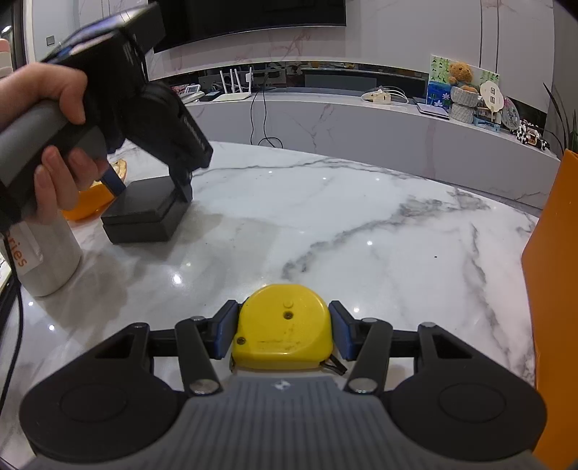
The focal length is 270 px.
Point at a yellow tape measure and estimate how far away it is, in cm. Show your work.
Location: (284, 325)
Edge pixels: (237, 327), (331, 327)
Size in the image = 331 − 237 = 94 px
True size ≈ 4.2 cm
Distance from the camera = focal length × true size ÷ size in the image = 270 × 4.2 ÷ 94 = 12.1 cm
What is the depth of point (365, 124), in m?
1.048
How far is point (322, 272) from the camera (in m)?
0.189
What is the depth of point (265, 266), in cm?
19.8
